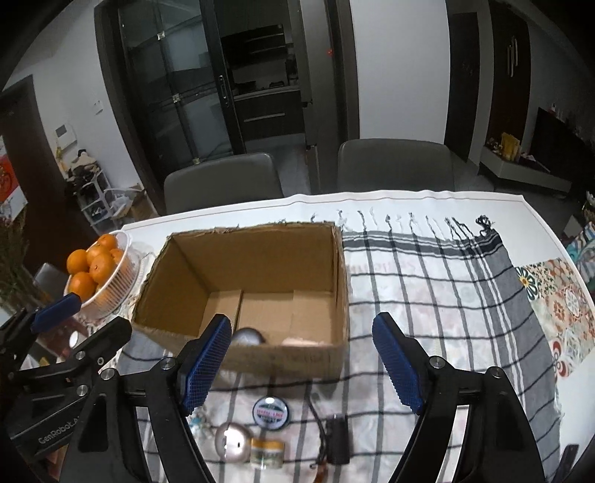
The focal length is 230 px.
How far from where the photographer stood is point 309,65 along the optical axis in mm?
1048

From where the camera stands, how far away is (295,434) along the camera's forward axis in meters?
0.228

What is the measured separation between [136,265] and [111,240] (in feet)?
0.393

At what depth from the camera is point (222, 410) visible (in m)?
0.254

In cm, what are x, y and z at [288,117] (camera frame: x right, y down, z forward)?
(-17.1, -191.3, 274.1)

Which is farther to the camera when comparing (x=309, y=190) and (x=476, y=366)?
(x=309, y=190)

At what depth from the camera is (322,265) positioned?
1.030 ft

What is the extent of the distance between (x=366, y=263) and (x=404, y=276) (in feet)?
0.244

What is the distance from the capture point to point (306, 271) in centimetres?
32.6

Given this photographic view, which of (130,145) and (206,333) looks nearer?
(206,333)

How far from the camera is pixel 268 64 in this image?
2382 millimetres

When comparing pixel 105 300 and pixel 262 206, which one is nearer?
pixel 105 300

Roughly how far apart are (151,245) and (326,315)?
0.500 metres

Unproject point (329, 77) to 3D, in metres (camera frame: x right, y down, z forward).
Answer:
(0.179, -1.113, 1.101)

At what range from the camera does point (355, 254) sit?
423 mm

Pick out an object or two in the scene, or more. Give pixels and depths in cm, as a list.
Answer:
- open brown cardboard box (245,293): 37.9 cm

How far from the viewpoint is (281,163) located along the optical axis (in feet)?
8.050

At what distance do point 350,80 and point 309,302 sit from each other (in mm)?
1198
